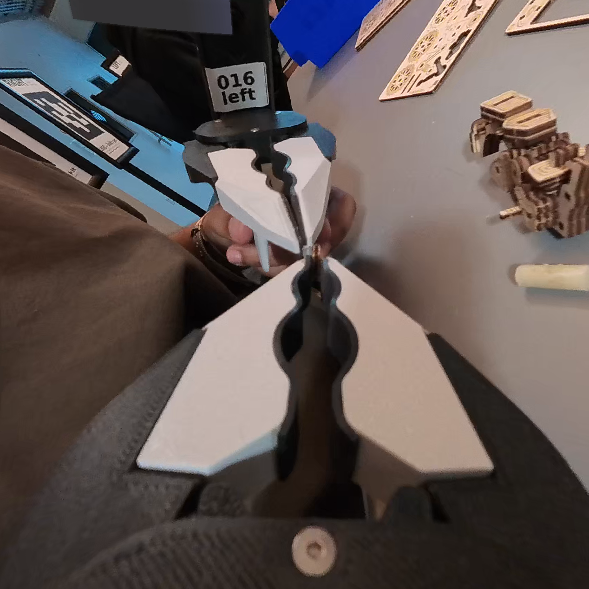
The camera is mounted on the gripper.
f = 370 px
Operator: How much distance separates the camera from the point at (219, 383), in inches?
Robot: About 3in.
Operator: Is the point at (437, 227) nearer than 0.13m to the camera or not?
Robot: No
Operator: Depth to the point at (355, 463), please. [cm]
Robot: It's roughly 7cm from the lens.
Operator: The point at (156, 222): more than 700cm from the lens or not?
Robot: No
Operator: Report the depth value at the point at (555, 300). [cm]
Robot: The camera is 14cm from the point at (555, 300).
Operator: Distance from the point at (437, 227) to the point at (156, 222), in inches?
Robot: approx 168in
